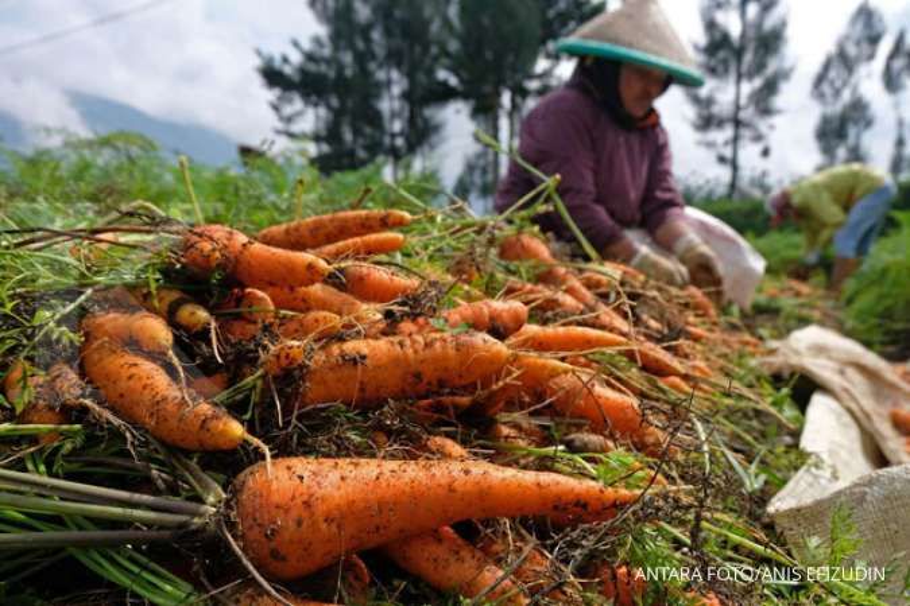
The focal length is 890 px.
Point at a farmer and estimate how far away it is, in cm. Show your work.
Location: (836, 216)
Endpoints: (794, 272), (883, 175)
Size in pixels = sqrt((883 - 794)^2 + (272 - 175)^2) = 132 px
Physical size: about 73.7 cm
Distance = focal length * physical size / size in pixels = 890 * 73.7 / 132 = 496.9 cm
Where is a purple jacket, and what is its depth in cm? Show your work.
Location: (593, 169)
Endpoints: (521, 131), (681, 213)
Size in pixels = sqrt((681 - 521)^2 + (213 - 131)^2) = 180 px
Physical size: about 53.7 cm
Distance = focal length * physical size / size in pixels = 890 * 53.7 / 180 = 265.5 cm
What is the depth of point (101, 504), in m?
1.222
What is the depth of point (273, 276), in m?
1.448
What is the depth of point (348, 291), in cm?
154.0
